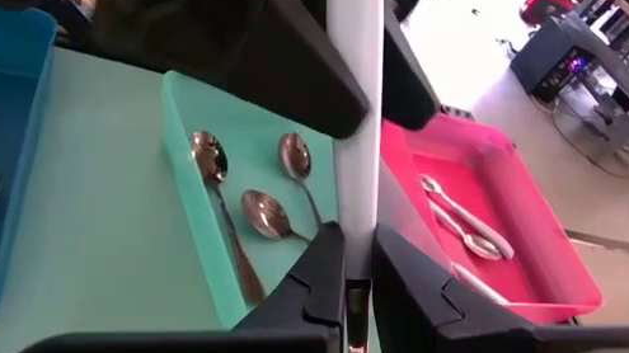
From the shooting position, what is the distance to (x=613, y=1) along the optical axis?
301.3 centimetres

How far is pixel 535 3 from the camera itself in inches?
156.92

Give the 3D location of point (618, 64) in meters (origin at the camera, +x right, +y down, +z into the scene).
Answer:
(2.103, -0.779, 2.792)

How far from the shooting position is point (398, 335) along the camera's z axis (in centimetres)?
7.7

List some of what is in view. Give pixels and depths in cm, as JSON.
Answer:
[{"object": "green tray", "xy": [197, 225], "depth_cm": 33.2}, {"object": "mint-handled spoon", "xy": [358, 186], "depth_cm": 10.3}]

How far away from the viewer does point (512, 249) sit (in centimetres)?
48.8

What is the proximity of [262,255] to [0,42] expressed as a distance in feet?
0.94

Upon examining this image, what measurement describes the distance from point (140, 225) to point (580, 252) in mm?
2344

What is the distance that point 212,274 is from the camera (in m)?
0.31

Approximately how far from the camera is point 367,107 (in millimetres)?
98

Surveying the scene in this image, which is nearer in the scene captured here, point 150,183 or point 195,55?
point 195,55

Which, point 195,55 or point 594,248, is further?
point 594,248

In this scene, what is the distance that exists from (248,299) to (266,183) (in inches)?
4.95

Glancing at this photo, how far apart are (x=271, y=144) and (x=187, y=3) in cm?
34.5

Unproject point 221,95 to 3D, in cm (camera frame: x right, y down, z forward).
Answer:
(-9.1, -7.9, 41.2)

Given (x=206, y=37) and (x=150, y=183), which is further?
(x=150, y=183)

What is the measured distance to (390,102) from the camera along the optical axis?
131 mm

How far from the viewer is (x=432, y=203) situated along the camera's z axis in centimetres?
49.5
